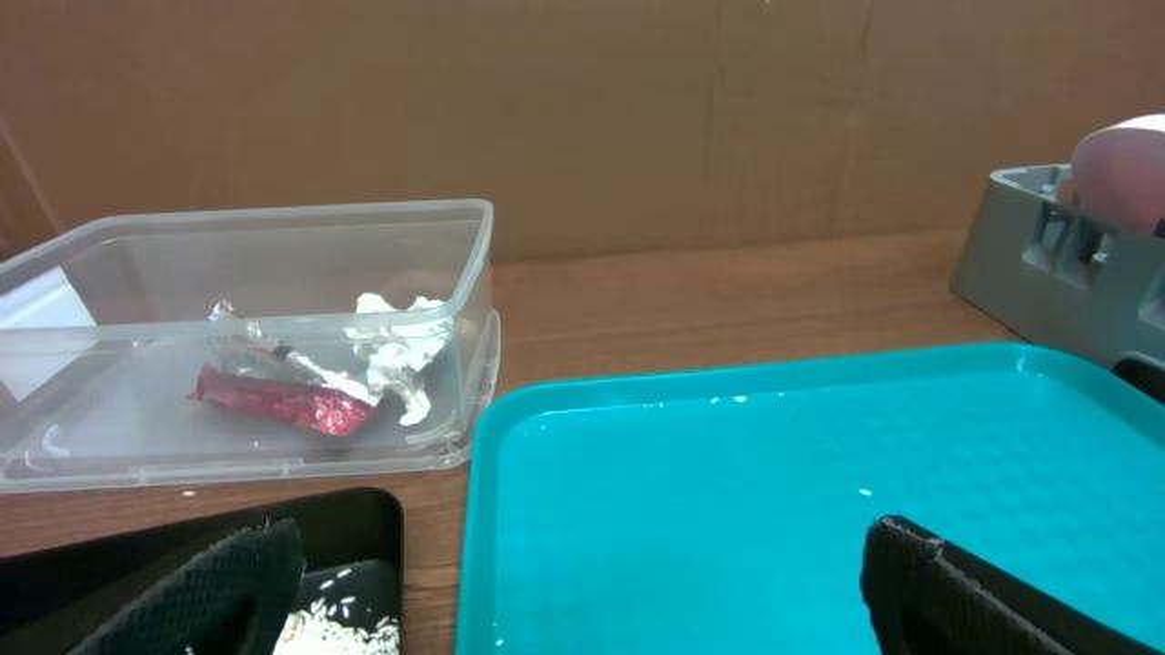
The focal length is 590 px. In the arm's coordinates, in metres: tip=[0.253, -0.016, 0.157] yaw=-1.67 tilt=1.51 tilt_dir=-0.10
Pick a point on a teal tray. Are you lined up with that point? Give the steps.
Teal tray: pixel (765, 492)
Spot straight below the gripper: below the image
Gap right in the image ≈ 0.095 m
Gap up in the image ≈ 0.173 m
Image right, in the arm's axes = (cos(yaw), sin(yaw)) = (cos(-1.67), sin(-1.67)) = (-0.099, -0.995)
Image up, in the arm's axes = (-sin(yaw), cos(yaw)) = (0.995, -0.099)
Move = gap right × image right + gap up × image up = 0.095 × (-0.099, -0.995) + 0.173 × (0.995, -0.099) = (0.163, -0.112) m
Goal = tip + move = (0.253, -0.016) + (0.163, -0.112) = (0.416, -0.128) m
Distance to move = √(0.163² + (-0.112)²) = 0.198 m
Lined up (within 0.02 m)? 0.198 ≥ 0.02, so no
